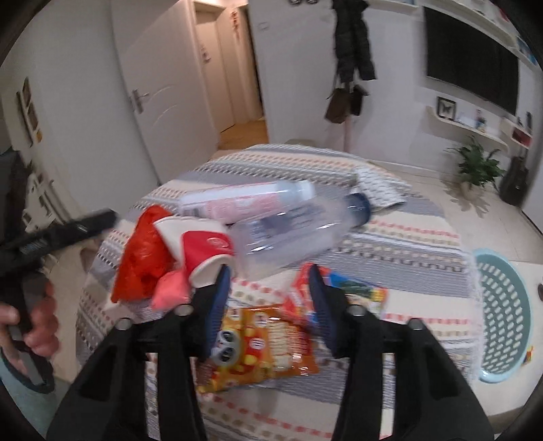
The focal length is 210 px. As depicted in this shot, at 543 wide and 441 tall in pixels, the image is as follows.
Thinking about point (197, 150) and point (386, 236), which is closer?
point (386, 236)

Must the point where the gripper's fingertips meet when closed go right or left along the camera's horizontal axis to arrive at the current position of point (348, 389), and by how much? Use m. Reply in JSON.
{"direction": "right", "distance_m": 0.019}

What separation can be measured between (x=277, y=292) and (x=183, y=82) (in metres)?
2.15

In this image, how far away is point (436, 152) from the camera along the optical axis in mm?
1321

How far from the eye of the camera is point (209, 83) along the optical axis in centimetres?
222.4

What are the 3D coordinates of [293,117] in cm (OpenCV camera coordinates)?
(18.8, -88.4, 163.7)

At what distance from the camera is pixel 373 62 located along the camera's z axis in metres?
1.07

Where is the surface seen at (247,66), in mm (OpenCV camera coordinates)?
(-367, -2398, 2611)

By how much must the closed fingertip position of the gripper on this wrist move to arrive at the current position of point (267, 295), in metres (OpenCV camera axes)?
(-0.004, 0.039, 0.074)

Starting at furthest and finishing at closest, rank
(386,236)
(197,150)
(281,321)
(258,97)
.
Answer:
1. (258,97)
2. (197,150)
3. (386,236)
4. (281,321)

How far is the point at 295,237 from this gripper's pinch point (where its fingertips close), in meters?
0.08

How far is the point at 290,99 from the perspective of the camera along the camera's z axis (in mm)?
1528

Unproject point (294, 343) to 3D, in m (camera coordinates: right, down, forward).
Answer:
(0.020, 0.107, 0.158)

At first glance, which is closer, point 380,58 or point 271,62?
point 380,58

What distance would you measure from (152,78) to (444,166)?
2.60 metres

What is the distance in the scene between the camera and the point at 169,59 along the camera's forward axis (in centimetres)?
127.7

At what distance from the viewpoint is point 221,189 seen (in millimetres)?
256

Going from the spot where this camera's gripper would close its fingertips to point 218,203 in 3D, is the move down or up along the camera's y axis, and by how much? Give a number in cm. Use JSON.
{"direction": "up", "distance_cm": 5.7}

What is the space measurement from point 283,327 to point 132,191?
167.5cm

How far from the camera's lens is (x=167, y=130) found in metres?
1.56

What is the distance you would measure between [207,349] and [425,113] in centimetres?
189.0

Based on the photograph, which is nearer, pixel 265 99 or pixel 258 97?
pixel 265 99

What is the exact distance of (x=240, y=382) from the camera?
13.4cm

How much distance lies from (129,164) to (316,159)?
151.8cm

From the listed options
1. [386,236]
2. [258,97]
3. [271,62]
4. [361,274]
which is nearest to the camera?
[361,274]

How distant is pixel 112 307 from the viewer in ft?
0.66

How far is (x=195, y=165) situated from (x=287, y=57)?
1.40m
